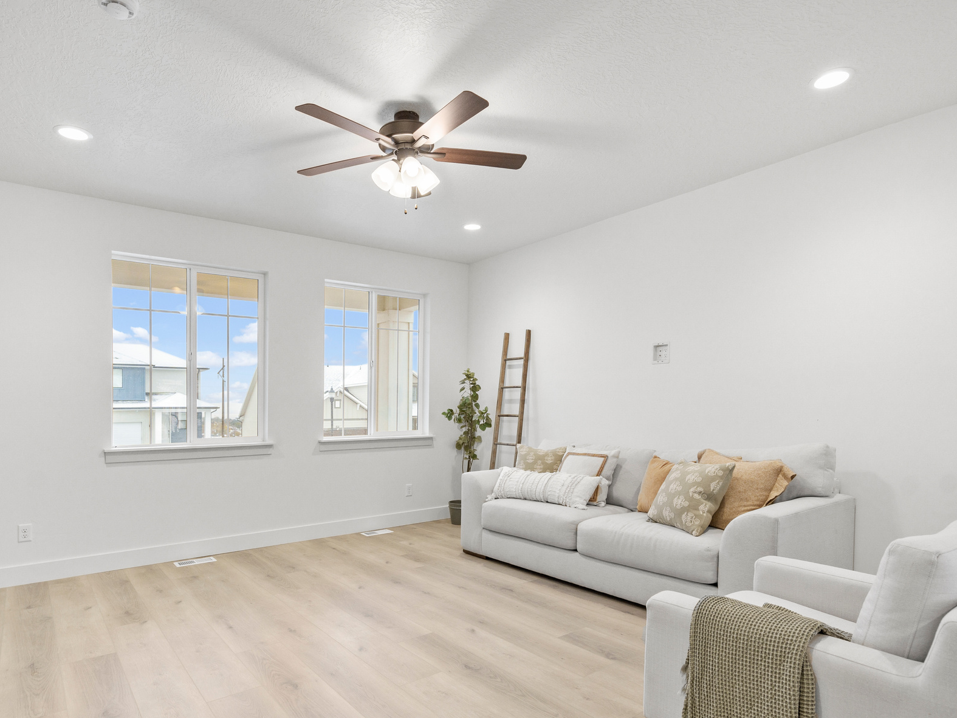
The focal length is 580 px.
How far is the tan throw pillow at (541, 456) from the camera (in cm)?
435.5
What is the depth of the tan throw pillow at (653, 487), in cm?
369.3
